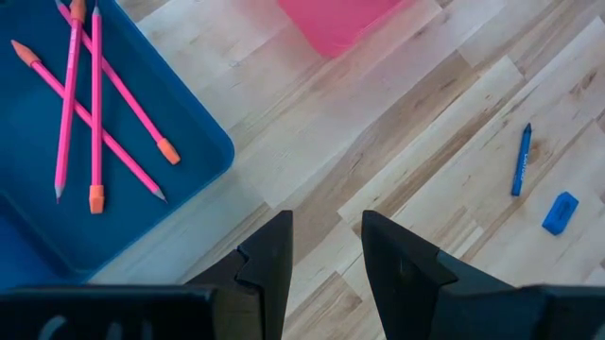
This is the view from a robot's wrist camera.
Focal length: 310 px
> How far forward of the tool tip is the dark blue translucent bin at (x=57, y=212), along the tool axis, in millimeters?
143 millimeters
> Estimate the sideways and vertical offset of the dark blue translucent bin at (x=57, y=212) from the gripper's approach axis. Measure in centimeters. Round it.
left 23 centimeters and down 7 centimeters
